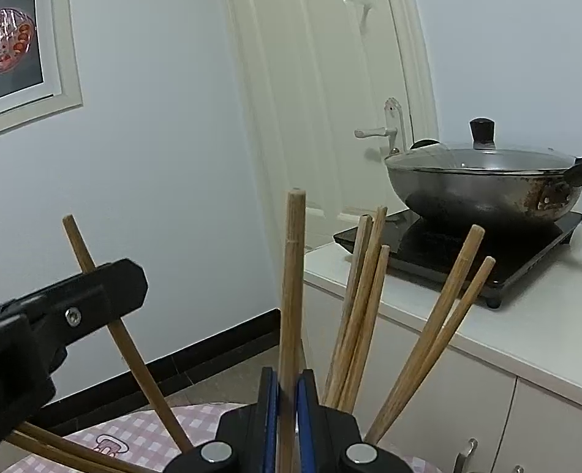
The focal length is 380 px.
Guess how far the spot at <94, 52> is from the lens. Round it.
Depth: 1.2 m.
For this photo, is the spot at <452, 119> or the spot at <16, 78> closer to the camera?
the spot at <452, 119>
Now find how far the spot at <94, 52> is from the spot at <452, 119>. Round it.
Best guess: 1.3 m.
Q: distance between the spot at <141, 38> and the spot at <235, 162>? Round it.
My estimate is 0.7 m.
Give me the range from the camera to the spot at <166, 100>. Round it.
Roughly 1.4 m.
